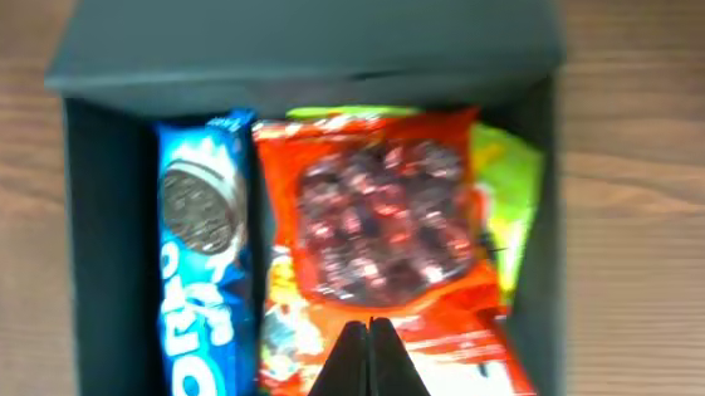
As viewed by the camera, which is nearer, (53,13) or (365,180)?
(365,180)

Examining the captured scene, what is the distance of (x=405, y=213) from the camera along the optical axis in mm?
176

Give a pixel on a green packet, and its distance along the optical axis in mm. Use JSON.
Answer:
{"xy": [509, 204], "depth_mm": 176}

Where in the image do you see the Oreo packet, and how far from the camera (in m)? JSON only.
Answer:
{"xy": [202, 279], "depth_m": 0.197}

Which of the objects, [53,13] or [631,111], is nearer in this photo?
[631,111]

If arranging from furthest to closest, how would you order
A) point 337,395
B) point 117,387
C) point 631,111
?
point 631,111 → point 117,387 → point 337,395

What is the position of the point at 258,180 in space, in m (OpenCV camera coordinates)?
(-0.050, -0.009, 0.220)

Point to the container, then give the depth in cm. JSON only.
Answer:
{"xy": [96, 254], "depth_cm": 17.6}

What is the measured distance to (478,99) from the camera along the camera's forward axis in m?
0.19

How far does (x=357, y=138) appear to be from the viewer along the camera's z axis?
0.616ft

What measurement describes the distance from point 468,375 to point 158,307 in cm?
15.5

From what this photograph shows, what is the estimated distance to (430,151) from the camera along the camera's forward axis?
0.18 meters

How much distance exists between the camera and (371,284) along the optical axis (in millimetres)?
175

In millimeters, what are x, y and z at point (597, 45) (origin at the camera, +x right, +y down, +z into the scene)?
(138, -86, 225)

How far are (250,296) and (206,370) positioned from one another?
4.0 centimetres

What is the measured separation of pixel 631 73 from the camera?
224mm

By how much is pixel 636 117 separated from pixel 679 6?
6.5 cm

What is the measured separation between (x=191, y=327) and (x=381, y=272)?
9.9 centimetres

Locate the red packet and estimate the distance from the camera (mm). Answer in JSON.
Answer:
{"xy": [378, 229], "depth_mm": 177}

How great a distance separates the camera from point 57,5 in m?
0.25

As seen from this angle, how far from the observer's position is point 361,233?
0.18 metres
